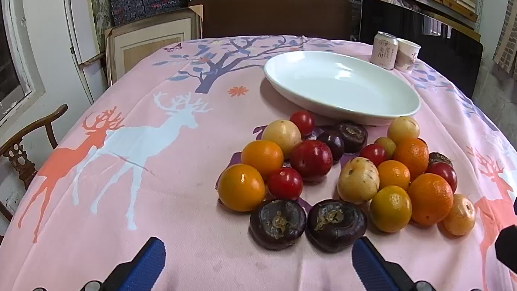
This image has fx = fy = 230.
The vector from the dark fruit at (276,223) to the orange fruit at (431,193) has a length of 13 centimeters.
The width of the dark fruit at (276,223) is 4 centimeters.
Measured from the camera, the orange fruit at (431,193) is 15 centimeters away.
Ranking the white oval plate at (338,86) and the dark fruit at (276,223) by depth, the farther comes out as the white oval plate.
